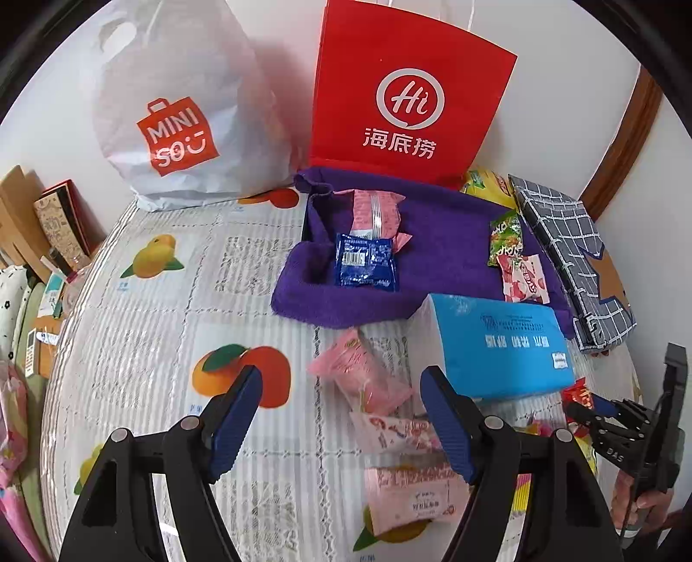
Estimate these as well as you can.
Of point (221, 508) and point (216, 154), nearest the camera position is point (221, 508).
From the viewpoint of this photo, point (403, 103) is 24.6 cm away.
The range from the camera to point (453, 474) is 15.4 cm.
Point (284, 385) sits 19.8 cm from the camera.
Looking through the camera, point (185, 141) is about 22.1 cm away.
